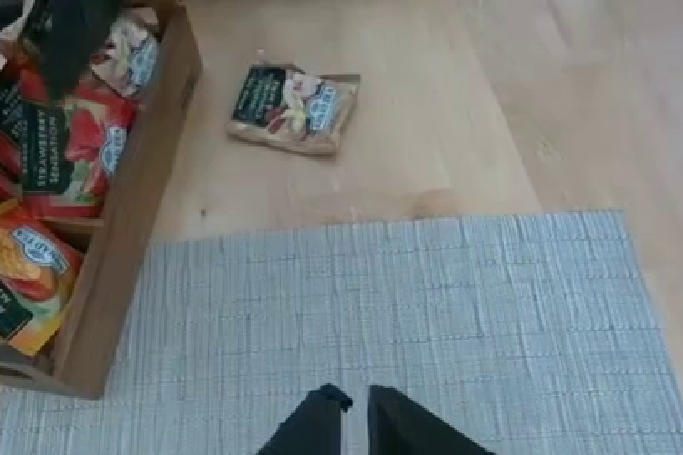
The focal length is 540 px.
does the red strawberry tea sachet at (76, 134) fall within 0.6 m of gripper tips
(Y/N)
Y
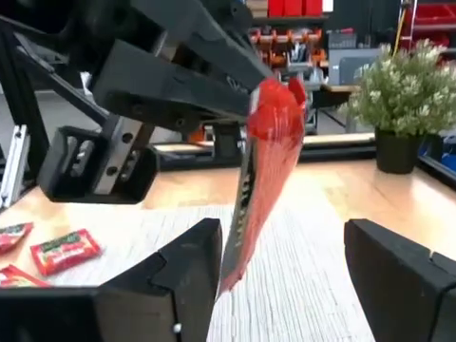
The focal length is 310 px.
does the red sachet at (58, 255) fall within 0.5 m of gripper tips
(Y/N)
Y
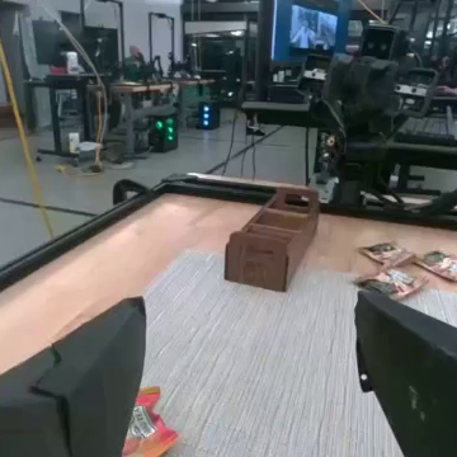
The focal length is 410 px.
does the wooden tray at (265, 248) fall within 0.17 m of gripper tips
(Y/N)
N
